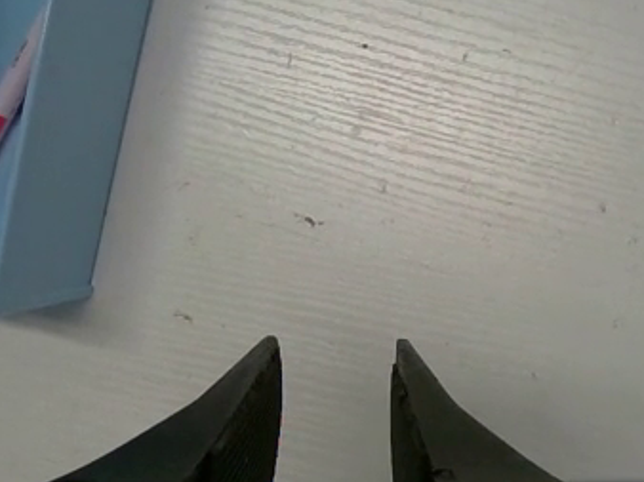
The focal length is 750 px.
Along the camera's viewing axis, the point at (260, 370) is 128mm out.
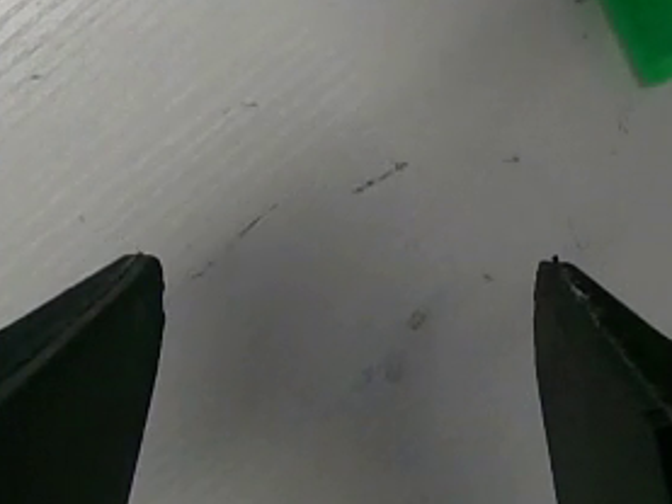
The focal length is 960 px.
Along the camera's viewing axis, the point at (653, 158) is 266mm out.
